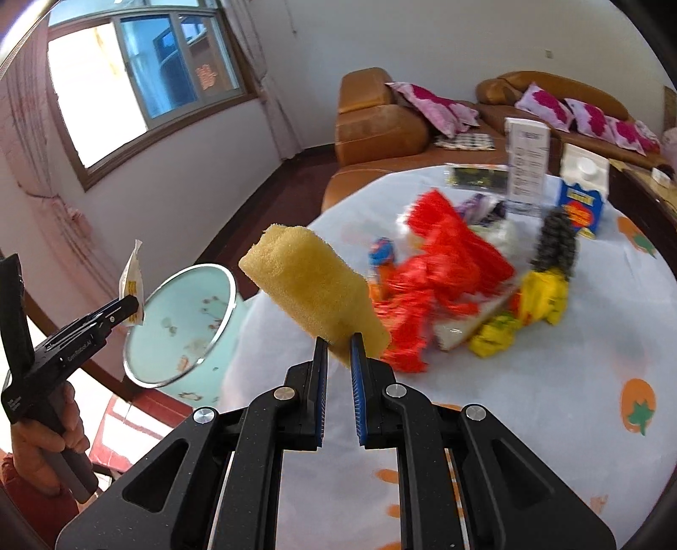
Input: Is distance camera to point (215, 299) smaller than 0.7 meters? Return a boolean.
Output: true
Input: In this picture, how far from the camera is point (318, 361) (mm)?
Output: 96 millimeters
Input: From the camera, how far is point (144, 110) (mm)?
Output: 974 millimeters
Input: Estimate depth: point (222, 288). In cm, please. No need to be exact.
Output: 41 centimeters
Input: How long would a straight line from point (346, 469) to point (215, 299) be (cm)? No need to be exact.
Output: 38 centimeters
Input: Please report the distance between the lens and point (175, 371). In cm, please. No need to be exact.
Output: 39 centimeters
